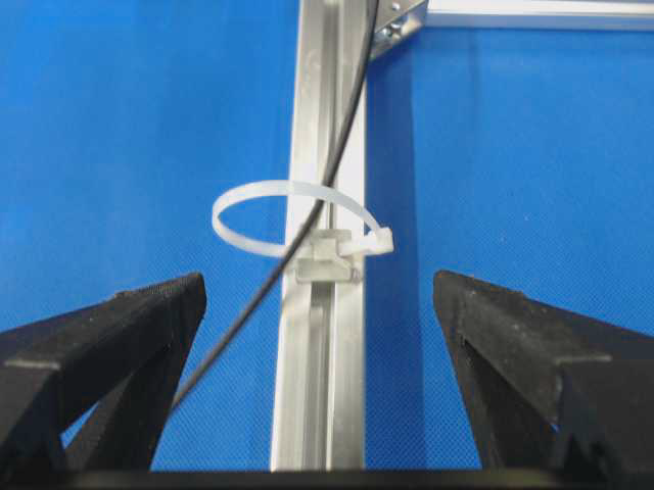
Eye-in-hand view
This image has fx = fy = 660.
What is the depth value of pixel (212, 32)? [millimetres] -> Around 339 mm.
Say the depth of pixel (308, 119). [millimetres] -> The depth is 276 mm.
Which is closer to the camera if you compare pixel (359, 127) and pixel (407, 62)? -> Looks like pixel (359, 127).
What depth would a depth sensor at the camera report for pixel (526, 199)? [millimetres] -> Its depth is about 284 mm.
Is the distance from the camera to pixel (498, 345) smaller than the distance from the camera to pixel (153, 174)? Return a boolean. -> true
